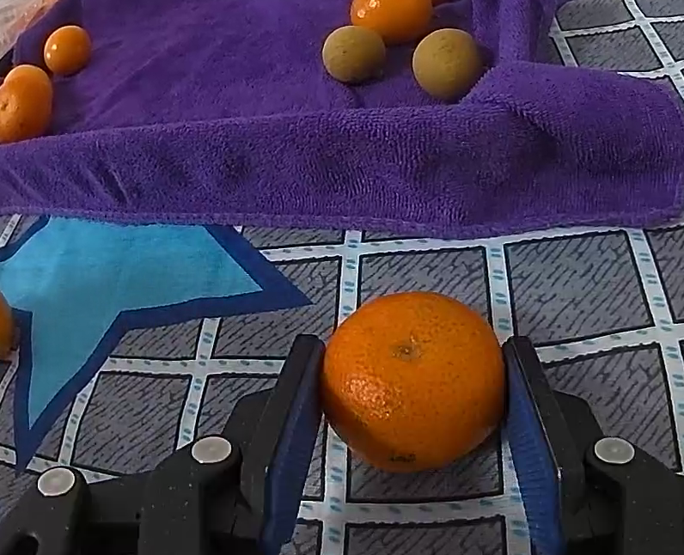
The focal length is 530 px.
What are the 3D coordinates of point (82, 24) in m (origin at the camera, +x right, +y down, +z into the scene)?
(-0.202, -0.181, 0.333)

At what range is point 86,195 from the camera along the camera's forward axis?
0.624 ft

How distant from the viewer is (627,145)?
0.127 meters

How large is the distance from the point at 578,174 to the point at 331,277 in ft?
0.254

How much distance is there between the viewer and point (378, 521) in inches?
4.43

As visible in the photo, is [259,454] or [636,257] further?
[636,257]

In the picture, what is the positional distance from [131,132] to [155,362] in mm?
76

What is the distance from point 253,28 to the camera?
0.868 ft

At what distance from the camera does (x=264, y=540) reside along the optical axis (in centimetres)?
7.1

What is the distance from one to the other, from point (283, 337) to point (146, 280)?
0.197 feet

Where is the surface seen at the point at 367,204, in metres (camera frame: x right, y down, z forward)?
(0.007, -0.021, 0.157)

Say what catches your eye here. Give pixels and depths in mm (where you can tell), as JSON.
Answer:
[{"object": "big orange", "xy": [413, 381], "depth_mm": 101}, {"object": "purple towel", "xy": [248, 111]}]

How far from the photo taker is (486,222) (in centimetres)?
15.0

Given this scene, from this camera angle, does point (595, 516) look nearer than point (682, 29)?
Yes

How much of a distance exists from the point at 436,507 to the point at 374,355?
0.039m

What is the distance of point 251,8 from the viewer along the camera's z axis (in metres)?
0.284

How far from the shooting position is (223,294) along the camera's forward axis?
0.164 meters

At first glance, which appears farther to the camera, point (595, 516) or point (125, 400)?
point (125, 400)
